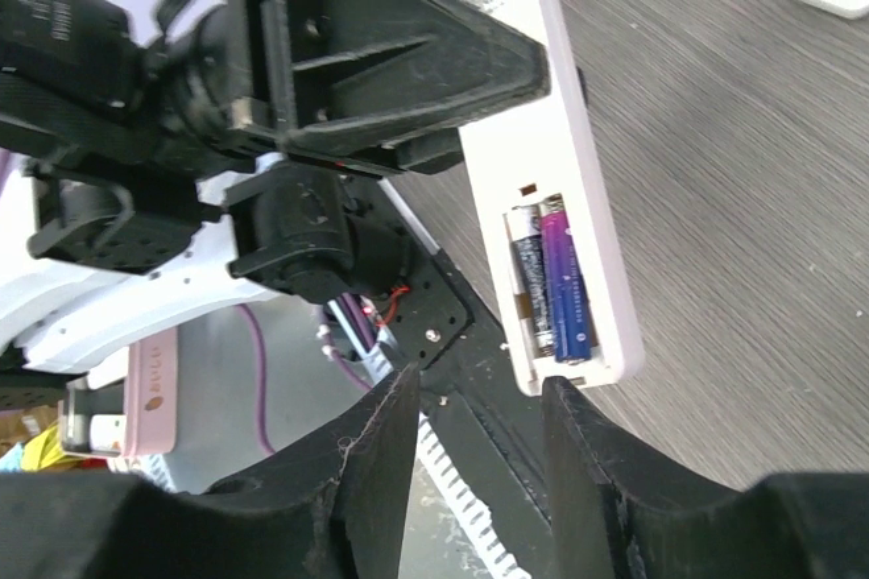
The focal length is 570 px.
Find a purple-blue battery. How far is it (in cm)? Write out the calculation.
Pixel: (562, 263)
Endpoints: (555, 197), (575, 363)
Size in pixels = sqrt((575 - 555)^2 + (363 - 197)^2) = 167 px
Actual size: about 4.8 cm
Depth = focal length * actual size / size in pixels = 570 * 4.8 / 167 = 16.4 cm
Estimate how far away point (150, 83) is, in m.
0.23
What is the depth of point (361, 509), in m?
0.08
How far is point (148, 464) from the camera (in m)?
0.72
